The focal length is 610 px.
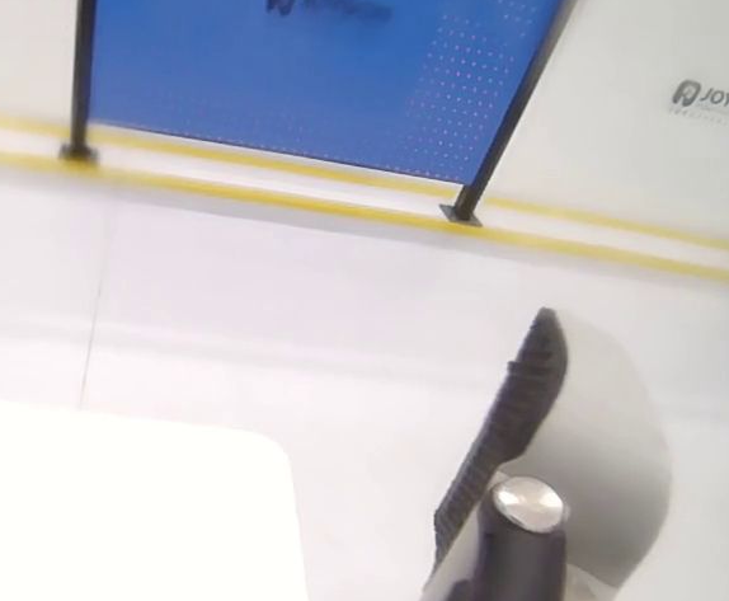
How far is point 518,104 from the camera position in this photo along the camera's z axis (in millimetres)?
2267

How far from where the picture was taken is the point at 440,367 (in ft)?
5.49

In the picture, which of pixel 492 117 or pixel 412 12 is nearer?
pixel 412 12

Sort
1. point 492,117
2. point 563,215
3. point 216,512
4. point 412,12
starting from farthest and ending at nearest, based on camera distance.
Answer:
point 563,215 → point 492,117 → point 412,12 → point 216,512

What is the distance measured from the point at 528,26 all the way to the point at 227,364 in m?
1.47

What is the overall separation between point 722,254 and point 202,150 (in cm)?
211.0

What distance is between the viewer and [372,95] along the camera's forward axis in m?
2.13

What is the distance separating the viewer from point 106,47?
5.940 ft

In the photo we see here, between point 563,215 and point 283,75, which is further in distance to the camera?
point 563,215

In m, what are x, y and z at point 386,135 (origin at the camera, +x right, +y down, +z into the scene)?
(0.065, -0.564, 2.221)

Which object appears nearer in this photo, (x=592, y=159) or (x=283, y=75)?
(x=283, y=75)

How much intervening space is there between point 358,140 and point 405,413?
1.09 meters

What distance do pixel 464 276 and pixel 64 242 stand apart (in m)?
1.22

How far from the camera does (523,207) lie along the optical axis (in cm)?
253.8

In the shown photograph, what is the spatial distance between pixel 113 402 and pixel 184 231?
695 mm

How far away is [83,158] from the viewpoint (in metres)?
1.90

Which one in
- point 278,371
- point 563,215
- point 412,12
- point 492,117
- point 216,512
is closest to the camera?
point 216,512

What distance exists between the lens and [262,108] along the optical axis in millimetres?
2055

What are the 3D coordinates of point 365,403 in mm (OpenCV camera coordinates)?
(-3, 243, 1472)

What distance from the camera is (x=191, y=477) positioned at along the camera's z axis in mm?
430

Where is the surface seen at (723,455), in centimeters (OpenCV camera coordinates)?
(91.5, 40.6, 180.5)

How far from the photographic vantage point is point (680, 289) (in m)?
2.44

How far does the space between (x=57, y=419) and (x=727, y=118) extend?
2.63 m
